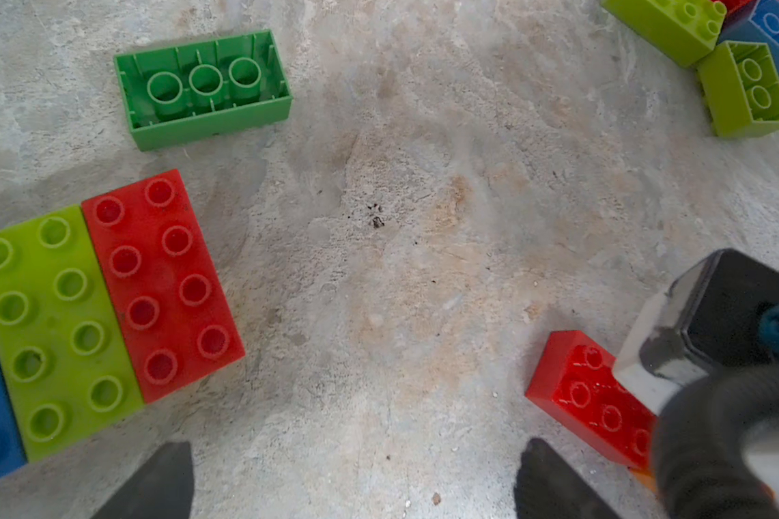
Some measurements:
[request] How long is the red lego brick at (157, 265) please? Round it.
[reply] I make the red lego brick at (157, 265) about 6 centimeters.
